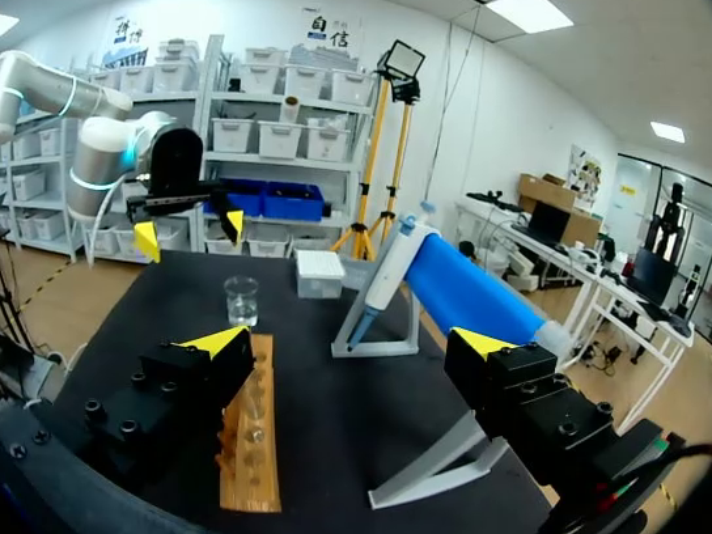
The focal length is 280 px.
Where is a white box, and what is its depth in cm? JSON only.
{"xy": [321, 271], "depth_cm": 62.3}
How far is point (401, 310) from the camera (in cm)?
63.1
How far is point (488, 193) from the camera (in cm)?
223.6
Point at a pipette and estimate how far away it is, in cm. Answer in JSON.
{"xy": [388, 268], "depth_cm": 32.5}
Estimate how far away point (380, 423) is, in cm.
33.0
